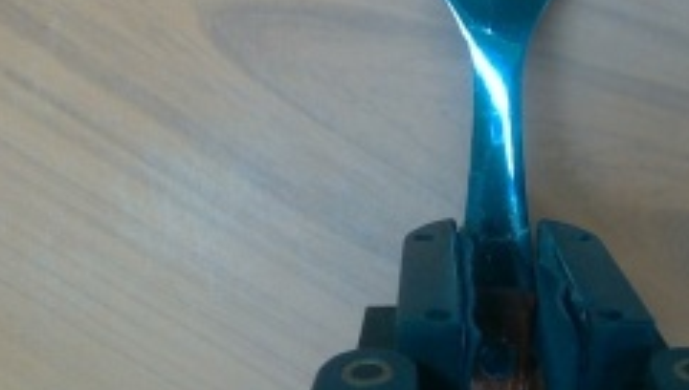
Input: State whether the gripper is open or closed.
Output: Mostly closed, around the handle
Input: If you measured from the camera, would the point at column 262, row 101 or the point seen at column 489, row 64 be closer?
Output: point seen at column 489, row 64
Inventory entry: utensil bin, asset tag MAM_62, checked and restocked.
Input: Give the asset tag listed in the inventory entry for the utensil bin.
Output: The asset tag listed for the utensil bin is MAM_62.
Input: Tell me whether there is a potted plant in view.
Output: No, there is no potted plant in view.
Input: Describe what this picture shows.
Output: A dark gripper is positioned around a shiny blue, metallic-looking handle that widens toward the top edge of the view, above a pale wood-grain surface.
